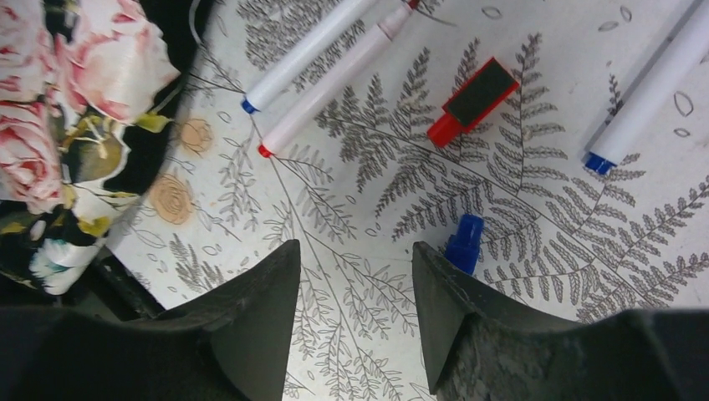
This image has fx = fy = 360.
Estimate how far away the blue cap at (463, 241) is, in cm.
13.2
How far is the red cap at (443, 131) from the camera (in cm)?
12.0
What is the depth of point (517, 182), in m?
0.136
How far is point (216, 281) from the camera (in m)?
0.195
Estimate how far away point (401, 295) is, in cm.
16.2
